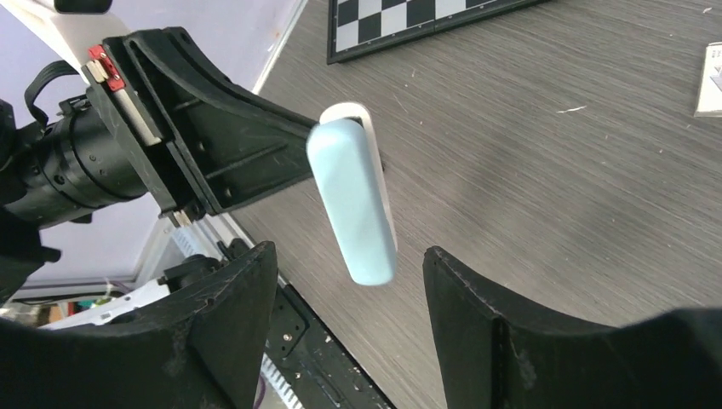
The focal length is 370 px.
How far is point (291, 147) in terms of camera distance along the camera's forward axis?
0.210 metres

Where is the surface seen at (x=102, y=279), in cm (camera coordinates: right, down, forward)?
(-49.8, 13.9, 71.5)

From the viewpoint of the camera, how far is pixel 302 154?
0.694 ft

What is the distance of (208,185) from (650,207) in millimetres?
359

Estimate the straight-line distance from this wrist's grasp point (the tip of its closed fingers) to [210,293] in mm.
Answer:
67

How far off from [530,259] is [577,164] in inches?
4.04

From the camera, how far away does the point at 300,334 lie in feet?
1.652

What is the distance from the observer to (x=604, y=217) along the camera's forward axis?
337 mm

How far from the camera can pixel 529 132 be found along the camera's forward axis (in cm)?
37.9

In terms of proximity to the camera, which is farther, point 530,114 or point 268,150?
point 530,114

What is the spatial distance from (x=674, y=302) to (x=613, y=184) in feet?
0.358

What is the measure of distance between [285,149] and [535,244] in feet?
0.912

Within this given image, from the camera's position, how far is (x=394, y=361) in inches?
17.14

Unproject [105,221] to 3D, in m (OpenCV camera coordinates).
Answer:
(-0.455, 0.023, 0.660)

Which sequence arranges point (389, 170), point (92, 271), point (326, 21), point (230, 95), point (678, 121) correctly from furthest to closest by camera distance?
point (92, 271) → point (326, 21) → point (389, 170) → point (678, 121) → point (230, 95)

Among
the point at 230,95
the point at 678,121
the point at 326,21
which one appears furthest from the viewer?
the point at 326,21

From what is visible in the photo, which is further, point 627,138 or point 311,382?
point 311,382

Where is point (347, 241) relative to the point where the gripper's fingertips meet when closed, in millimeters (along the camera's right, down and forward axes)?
(-2, 0, 53)

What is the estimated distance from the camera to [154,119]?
180 millimetres

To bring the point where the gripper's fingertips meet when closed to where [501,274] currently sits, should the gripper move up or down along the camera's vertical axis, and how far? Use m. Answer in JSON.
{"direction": "down", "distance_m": 0.050}

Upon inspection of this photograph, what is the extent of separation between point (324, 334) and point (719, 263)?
0.407 m

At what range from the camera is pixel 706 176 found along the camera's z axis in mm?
301

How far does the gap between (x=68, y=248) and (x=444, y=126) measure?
0.664 m

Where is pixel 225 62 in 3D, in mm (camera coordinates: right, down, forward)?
(-223, -249, 622)

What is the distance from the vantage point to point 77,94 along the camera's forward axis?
19.92 inches

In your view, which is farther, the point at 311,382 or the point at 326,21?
the point at 326,21

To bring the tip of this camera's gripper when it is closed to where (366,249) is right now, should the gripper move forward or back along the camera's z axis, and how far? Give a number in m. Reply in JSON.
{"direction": "forward", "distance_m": 0.056}
